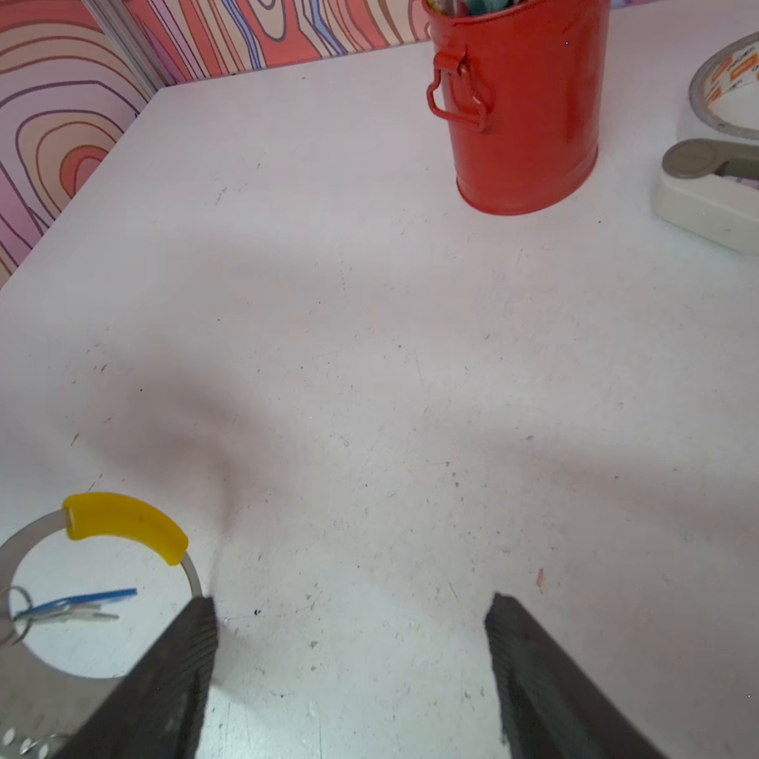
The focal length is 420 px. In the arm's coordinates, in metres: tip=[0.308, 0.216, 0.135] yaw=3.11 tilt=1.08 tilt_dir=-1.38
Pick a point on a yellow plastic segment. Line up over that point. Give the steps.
Yellow plastic segment: pixel (114, 515)
Spot straight below the gripper: (445, 644)
Gap right in the image ≈ -0.124 m
Gap up in the image ≈ 0.046 m
Image right, in the arm's axes = (cos(yaw), sin(yaw)) = (cos(3.11), sin(3.11)) = (-1.000, 0.032)
Image up, in the arm's axes = (-sin(yaw), cos(yaw)) = (-0.032, -1.000)
Move = gap right * image right + gap up * image up = -0.124 * (-1.000, 0.032) + 0.046 * (-0.032, -1.000) = (0.123, -0.050) m
New position = tip + move = (0.308, 0.216) + (0.123, -0.050) = (0.431, 0.166) m
Distance to move = sqrt(0.123^2 + (-0.050)^2) = 0.133 m
Lined up before moving (within 0.02 m)? 0.133 >= 0.02, so no
